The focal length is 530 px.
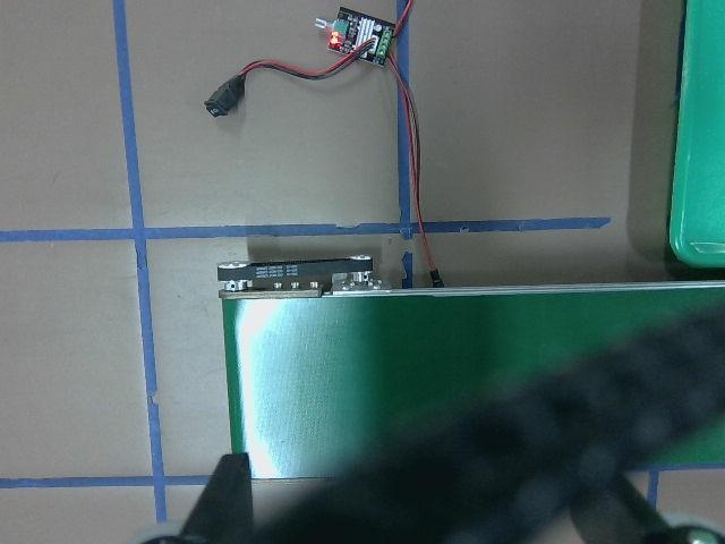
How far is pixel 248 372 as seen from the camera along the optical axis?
0.420 meters

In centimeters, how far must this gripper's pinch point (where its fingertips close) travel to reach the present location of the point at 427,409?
27.2

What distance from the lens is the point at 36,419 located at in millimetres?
501

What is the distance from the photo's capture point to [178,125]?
46.2 cm

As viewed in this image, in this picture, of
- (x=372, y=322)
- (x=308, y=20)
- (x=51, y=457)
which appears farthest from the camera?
(x=51, y=457)

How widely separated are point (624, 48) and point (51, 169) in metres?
0.514

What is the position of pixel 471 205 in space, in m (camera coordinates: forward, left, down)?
(0.474, -0.096, -0.062)

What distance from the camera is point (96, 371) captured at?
0.494m

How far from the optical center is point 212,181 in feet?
1.540

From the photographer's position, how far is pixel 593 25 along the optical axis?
45.1cm

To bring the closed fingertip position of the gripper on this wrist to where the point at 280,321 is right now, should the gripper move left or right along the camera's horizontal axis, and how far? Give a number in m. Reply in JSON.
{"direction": "left", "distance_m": 0.080}

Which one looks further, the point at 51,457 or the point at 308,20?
the point at 51,457

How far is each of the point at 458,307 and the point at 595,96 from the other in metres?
0.228

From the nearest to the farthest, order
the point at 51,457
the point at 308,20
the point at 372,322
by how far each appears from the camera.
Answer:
the point at 372,322, the point at 308,20, the point at 51,457

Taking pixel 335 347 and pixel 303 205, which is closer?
pixel 335 347

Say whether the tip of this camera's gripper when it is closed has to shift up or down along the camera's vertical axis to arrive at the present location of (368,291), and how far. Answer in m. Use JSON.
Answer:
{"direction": "up", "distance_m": 0.043}

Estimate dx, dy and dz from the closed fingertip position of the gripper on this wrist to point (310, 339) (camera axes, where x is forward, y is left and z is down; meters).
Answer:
(0.256, 0.056, -0.006)

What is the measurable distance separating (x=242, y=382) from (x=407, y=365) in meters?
0.132

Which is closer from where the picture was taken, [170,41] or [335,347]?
[335,347]

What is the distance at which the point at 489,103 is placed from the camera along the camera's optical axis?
46.1 centimetres

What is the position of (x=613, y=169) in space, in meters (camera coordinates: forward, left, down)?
(0.469, -0.221, -0.093)

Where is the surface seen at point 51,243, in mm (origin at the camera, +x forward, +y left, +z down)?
(476, 285, -28)

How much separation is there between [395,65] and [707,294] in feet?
1.031

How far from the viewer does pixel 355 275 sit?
0.439 m

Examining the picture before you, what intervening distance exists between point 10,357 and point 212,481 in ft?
1.535

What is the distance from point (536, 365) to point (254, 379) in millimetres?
225

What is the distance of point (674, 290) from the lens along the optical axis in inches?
16.06
